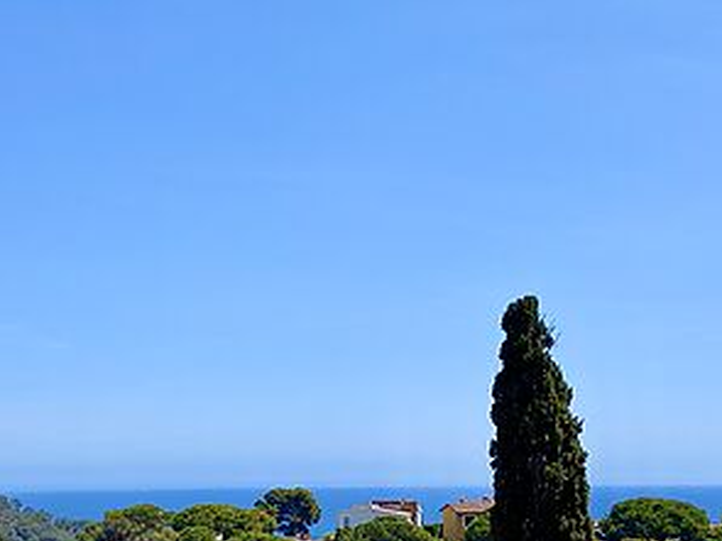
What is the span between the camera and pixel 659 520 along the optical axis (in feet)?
204

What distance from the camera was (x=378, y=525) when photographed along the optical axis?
6885 centimetres

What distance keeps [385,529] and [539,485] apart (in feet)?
181

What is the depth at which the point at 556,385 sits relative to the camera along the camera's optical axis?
14.9m

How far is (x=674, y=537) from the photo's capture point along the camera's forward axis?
6174cm

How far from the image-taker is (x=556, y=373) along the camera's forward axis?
15.0 meters

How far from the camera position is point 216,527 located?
7255 centimetres

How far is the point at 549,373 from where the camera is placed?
14941 mm

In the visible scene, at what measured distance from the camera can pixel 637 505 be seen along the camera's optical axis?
6353 cm

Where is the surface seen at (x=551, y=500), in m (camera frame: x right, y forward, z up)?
(2.49, 14.25, -3.04)

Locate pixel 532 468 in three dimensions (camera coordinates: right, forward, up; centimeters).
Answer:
(226, 1444, -266)

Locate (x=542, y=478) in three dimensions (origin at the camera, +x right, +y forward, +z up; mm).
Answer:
(2383, 14382, -2778)

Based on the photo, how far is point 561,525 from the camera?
1414 centimetres
